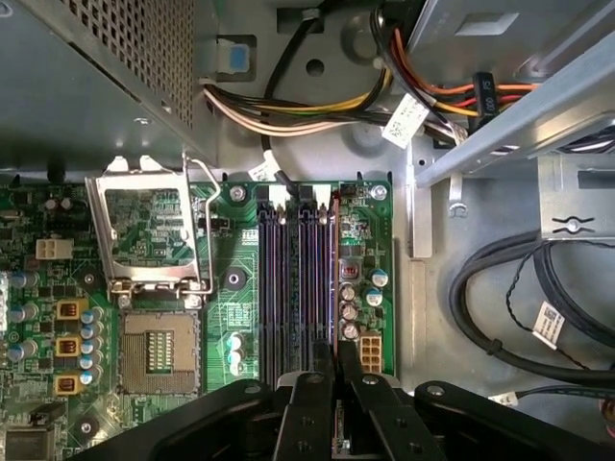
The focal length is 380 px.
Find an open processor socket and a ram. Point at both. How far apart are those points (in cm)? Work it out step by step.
Open processor socket: at (153, 360), depth ≈ 19.1 cm
Ram: at (333, 279), depth ≈ 18.5 cm
Offset across the image ≈ 10.0 cm
Depth offset = 19.1 - 18.5 = 0.6 cm
Straight-line distance = sqrt(offset across the image^2 + depth offset^2) = sqrt(10.0^2 + 0.6^2) = 10.0 cm
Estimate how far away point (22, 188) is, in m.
0.196
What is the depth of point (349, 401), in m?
0.116
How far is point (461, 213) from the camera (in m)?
0.167
